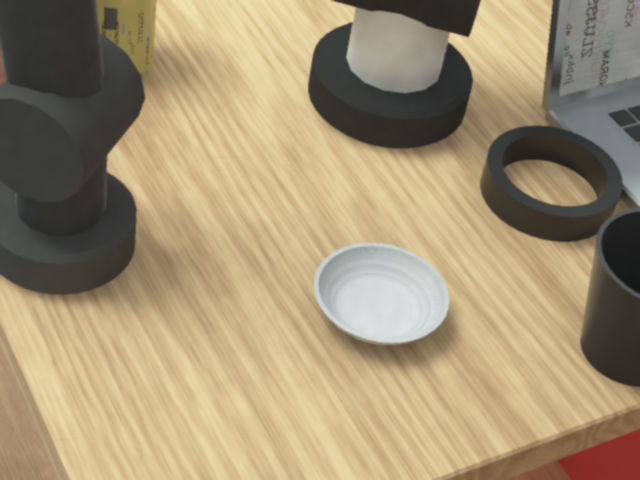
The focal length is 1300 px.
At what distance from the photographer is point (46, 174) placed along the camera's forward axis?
738 millimetres

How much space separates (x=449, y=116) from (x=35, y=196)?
328 millimetres

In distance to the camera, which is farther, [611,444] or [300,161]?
[611,444]

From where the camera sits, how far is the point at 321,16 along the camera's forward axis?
105.8 cm

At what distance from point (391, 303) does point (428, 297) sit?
2.4 cm

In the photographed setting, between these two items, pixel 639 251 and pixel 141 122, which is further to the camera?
pixel 141 122

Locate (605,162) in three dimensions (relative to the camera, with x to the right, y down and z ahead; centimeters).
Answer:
(20.5, -5.6, 93.1)

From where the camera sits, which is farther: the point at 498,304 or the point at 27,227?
the point at 498,304

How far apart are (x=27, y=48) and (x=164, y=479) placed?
246 mm

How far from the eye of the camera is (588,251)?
89.7 centimetres

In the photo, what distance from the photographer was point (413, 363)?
2.629 ft

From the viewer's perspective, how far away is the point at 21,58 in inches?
27.71

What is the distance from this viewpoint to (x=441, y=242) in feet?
2.898

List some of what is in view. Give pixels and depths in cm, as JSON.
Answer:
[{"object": "bowl", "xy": [381, 293], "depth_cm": 83.5}]

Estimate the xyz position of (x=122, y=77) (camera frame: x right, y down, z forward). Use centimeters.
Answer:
(-11.5, -9.5, 75.6)

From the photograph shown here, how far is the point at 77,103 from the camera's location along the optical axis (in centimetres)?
72.3

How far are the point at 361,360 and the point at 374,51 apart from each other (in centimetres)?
24.3

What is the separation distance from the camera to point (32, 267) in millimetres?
783
